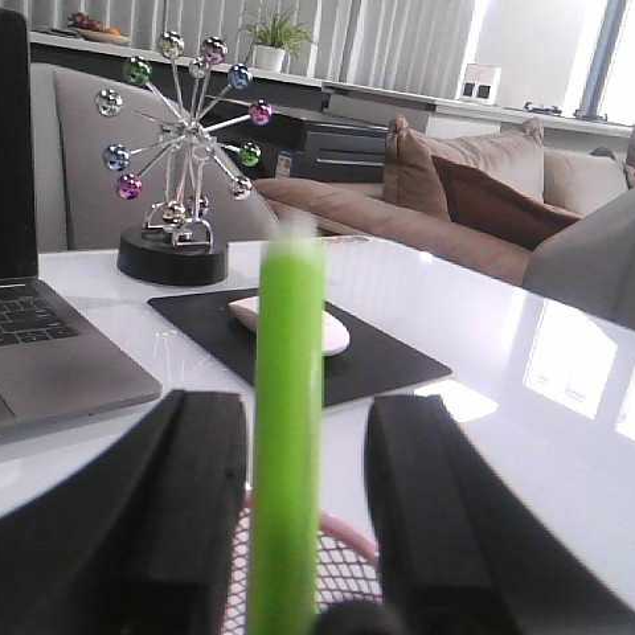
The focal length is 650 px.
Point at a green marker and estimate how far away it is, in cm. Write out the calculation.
Pixel: (289, 371)
Opposite edges: (254, 431), (319, 433)
Span in the image = √((319 - 254)² + (433 - 431)²) = 65 px
Physical span ≈ 1.1 cm
Depth = focal length · physical span / span in the image = 650 · 1.1 / 65 = 11.0 cm
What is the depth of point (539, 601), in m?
0.07
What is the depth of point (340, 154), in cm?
195.1
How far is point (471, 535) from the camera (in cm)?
7.8
